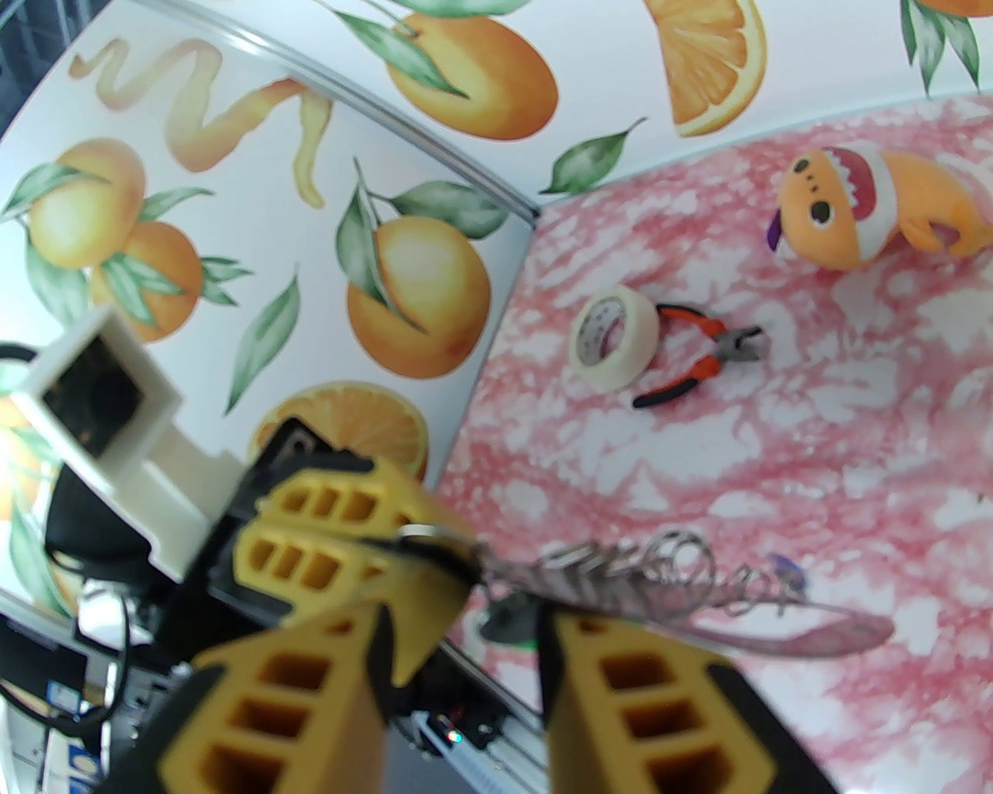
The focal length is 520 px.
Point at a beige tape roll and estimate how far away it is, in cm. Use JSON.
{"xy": [615, 371], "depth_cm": 53.3}
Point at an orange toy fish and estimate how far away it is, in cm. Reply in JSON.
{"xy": [846, 199], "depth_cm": 30.2}
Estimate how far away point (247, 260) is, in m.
0.724
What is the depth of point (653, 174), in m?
0.666
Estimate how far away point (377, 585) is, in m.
0.098
